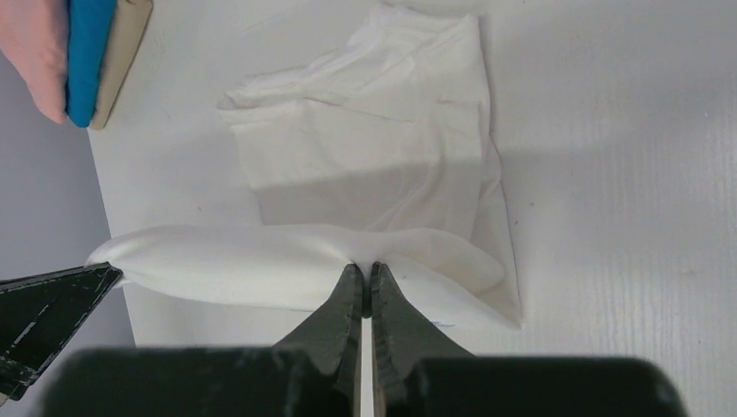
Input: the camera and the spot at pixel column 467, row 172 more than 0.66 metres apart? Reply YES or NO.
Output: NO.
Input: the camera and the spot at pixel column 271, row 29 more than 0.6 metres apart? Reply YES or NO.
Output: NO.
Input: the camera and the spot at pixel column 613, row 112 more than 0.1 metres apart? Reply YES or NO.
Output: YES.
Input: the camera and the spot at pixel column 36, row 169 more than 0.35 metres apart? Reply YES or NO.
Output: YES.
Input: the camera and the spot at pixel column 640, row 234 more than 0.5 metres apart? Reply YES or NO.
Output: NO.
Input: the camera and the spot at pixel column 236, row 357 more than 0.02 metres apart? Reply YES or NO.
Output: YES.
